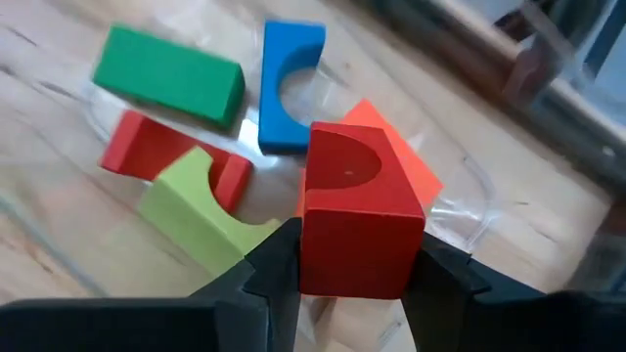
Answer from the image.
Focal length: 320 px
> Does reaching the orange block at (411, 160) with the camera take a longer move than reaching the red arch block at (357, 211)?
Yes
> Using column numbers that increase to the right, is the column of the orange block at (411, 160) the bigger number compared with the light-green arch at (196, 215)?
Yes
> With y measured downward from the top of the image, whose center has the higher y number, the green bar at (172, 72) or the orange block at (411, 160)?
The orange block
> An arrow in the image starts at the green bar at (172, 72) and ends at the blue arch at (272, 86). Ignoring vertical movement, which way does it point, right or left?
Right
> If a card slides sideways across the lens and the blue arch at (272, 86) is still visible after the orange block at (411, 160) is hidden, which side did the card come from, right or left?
Right
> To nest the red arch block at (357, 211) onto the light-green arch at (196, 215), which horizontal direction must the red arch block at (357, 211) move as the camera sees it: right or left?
Left
